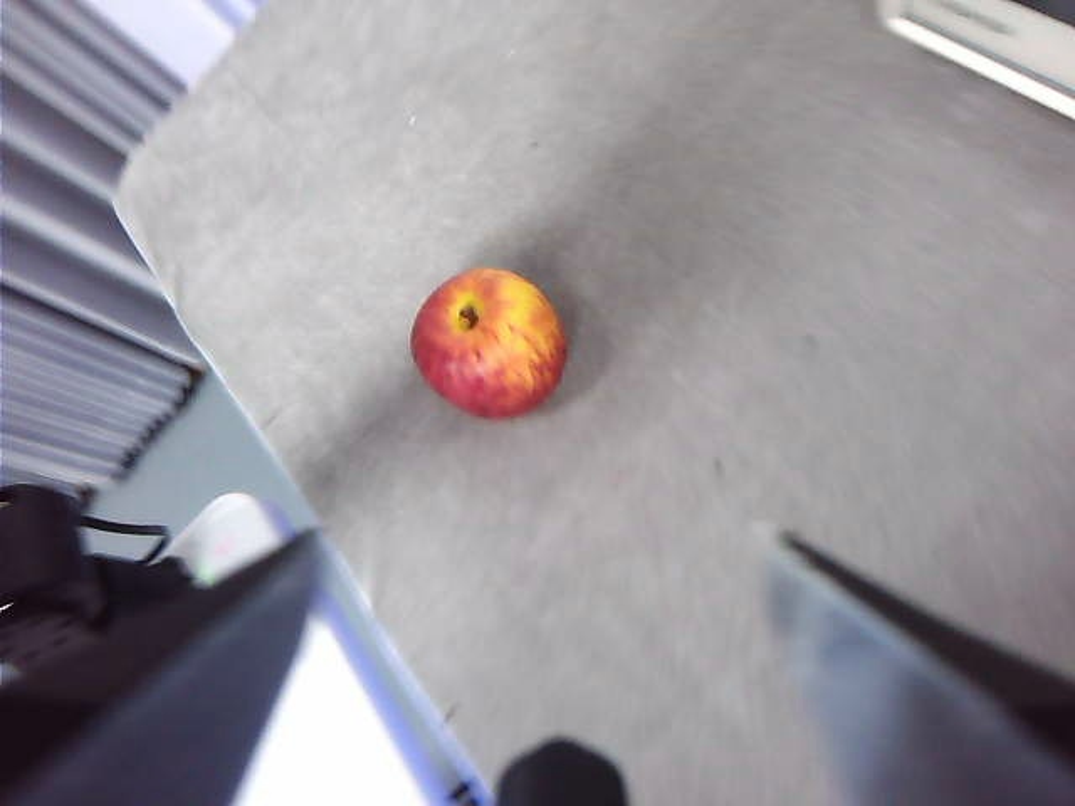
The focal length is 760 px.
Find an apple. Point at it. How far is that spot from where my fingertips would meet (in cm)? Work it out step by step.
Where the fingertips would meet: pixel (550, 546), depth ≈ 13.4 cm
Apple: pixel (487, 334), depth ≈ 36.3 cm
Ahead = object depth - fingertip depth = 36.3 - 13.4 = 22.9 cm
Right of the fingertips ≈ -3.0 cm
Down from the fingertips ≈ -5.8 cm
Straight-line distance = √(ahead² + right² + down²) = √(22.9² + (-3.0)² + (-5.8)²) = 23.8 cm
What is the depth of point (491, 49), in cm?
51.2
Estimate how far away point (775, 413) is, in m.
0.352
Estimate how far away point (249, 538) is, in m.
0.474
